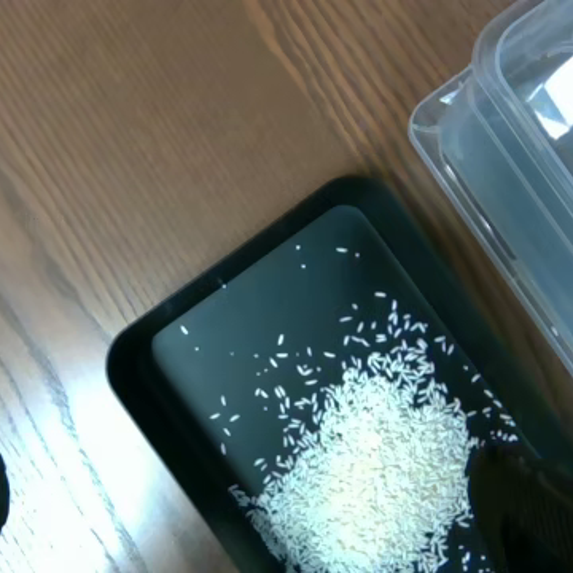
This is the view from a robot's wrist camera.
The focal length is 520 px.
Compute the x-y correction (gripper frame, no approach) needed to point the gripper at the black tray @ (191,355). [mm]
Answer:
The gripper should go 25 millimetres to the left and 109 millimetres down.
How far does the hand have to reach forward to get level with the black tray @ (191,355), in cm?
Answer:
About 20 centimetres along the axis.
